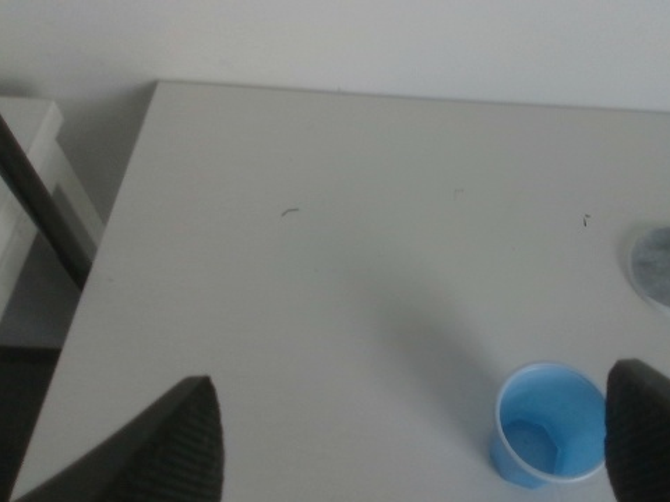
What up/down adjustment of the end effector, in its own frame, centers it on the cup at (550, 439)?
0.208 metres down
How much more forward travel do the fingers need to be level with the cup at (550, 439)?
0.265 metres
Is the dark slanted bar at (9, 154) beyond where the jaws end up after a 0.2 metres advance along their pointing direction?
Yes
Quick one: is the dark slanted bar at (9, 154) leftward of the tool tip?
Yes
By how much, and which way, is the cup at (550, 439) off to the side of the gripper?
0.102 metres to the right
